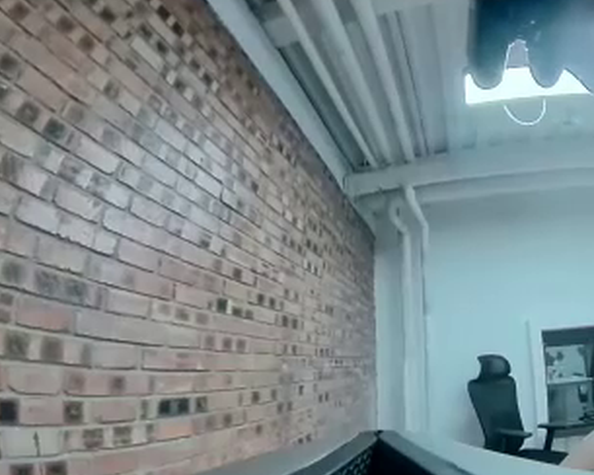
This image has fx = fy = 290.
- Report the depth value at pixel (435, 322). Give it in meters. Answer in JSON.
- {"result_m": 2.166}
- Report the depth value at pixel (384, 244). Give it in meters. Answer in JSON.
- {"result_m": 2.723}
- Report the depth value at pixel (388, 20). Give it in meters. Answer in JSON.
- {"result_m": 1.543}
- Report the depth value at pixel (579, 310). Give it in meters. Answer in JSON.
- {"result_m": 1.623}
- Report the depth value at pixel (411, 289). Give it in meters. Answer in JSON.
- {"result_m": 2.228}
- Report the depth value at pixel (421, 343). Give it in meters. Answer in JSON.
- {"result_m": 2.033}
